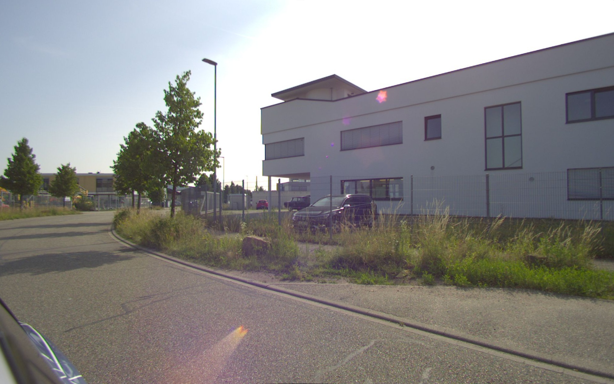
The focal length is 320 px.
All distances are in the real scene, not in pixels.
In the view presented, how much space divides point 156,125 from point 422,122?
16948mm

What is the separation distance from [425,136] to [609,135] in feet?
29.3

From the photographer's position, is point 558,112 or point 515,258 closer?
point 515,258

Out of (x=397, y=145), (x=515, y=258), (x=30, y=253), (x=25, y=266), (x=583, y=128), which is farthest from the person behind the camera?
(x=397, y=145)

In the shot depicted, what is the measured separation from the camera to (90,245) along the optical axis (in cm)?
1103

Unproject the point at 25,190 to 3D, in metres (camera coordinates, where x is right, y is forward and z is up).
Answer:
(-23.57, 27.18, 0.06)

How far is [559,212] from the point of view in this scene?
1661 centimetres

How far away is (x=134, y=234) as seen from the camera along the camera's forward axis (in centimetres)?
1183

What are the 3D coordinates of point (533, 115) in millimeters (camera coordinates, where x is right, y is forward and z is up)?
(12662, 17437, 4017)

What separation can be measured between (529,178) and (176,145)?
18046 mm

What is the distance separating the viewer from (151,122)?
1066cm

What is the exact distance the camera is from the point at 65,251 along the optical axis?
31.2ft

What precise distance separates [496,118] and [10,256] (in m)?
23.9

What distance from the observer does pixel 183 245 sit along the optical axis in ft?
30.9

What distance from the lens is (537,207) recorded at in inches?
678

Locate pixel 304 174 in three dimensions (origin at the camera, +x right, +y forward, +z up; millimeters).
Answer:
(247, 27852, 1382)

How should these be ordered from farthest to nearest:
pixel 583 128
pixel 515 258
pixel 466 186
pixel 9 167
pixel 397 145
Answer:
pixel 9 167, pixel 397 145, pixel 466 186, pixel 583 128, pixel 515 258

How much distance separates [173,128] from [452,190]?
16716mm

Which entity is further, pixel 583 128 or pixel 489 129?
pixel 489 129

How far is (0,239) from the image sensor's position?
12.3m

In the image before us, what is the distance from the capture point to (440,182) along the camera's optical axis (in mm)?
20507

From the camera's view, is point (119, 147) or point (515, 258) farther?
point (119, 147)

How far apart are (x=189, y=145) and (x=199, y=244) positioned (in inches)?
126
